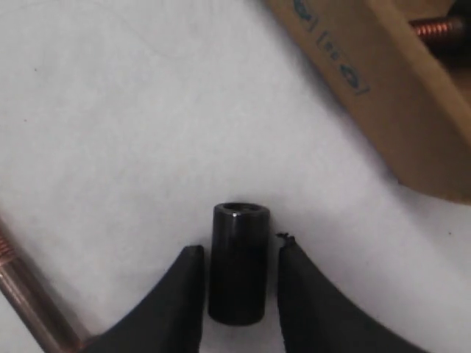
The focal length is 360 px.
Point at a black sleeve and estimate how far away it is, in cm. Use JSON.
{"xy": [238, 271], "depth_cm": 11.0}
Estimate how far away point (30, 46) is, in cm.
12.3
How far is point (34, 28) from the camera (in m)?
0.123
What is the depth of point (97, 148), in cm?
12.6
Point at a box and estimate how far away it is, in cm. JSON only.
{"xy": [367, 95], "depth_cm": 10.1}
